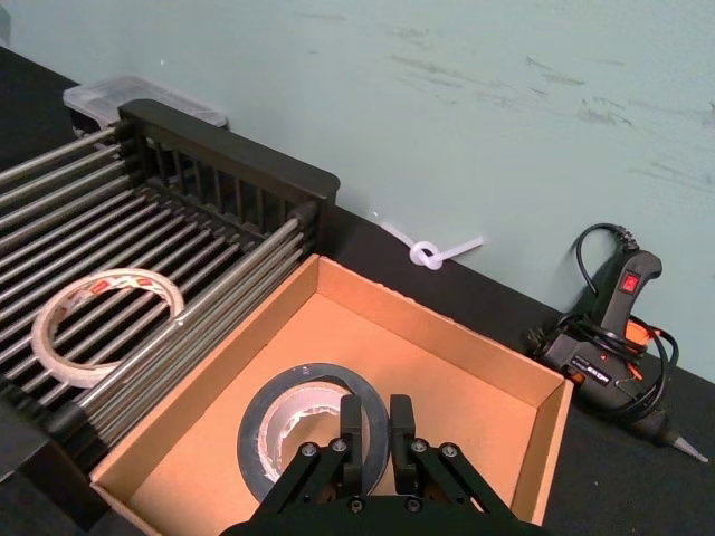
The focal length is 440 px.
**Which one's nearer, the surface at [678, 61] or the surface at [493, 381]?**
The surface at [678, 61]

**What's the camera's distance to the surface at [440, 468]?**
Approx. 5.8 in

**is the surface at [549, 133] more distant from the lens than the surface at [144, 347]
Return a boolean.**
True

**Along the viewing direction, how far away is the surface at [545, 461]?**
Approx. 9.6 in

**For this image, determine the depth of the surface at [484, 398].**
Approx. 12.3 in

